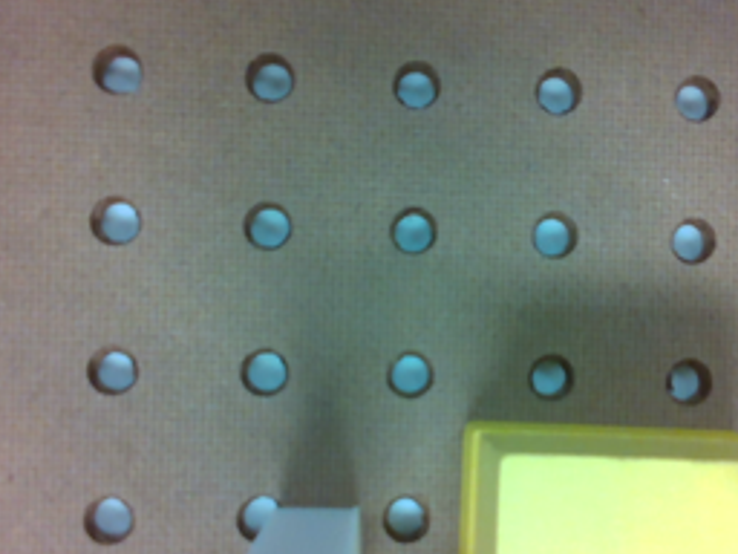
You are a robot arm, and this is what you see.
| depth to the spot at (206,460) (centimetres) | 15.3 |
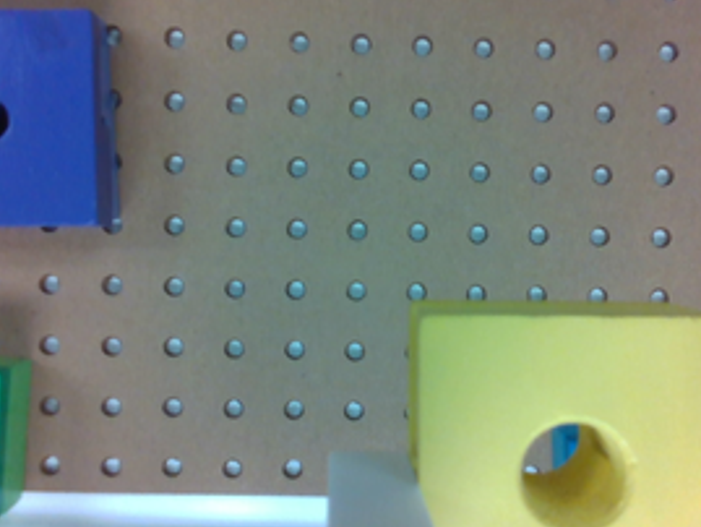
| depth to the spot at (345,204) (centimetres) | 33.3 |
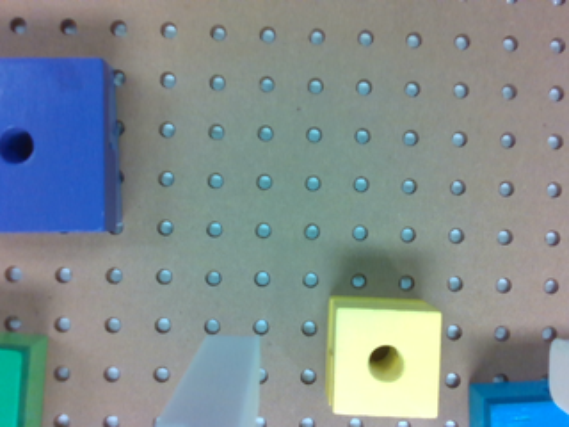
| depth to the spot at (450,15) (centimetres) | 28.7 |
